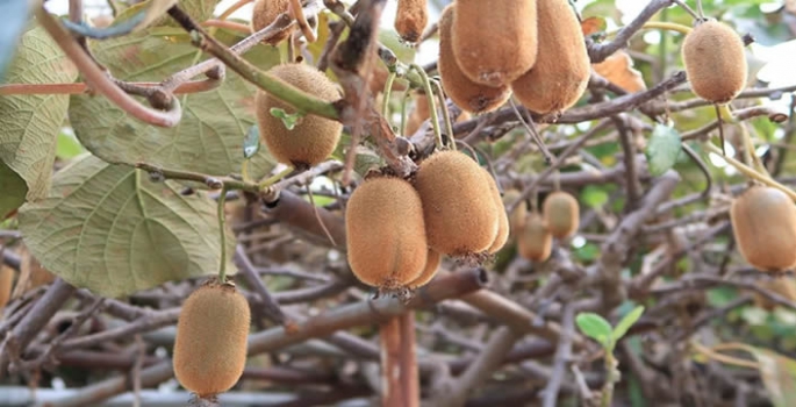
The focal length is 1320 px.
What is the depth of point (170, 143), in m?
0.885
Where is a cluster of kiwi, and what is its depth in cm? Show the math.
Location: (423, 221)
Edges: (349, 252), (497, 191)
Size in the image = sqrt((497 - 349)^2 + (252 - 191)^2) = 160 px
True size ≈ 8.4 cm
Distance = focal length * true size / size in the image = 1320 * 8.4 / 160 = 69.3 cm
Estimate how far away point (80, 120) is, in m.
0.855
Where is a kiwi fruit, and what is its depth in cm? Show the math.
Location: (212, 338)
Edges: (201, 397), (221, 284)
Size in the image = sqrt((221 - 201)^2 + (397 - 284)^2) = 115 px
True size ≈ 6.3 cm
Distance = focal length * true size / size in the image = 1320 * 6.3 / 115 = 72.3 cm
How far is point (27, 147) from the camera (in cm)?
80.2
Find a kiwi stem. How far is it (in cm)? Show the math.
Location: (222, 235)
Edges: (222, 187), (222, 283)
Size in the image = 283 - 187 = 96 px
True size ≈ 5.6 cm
Distance = focal length * true size / size in the image = 1320 * 5.6 / 96 = 77.0 cm
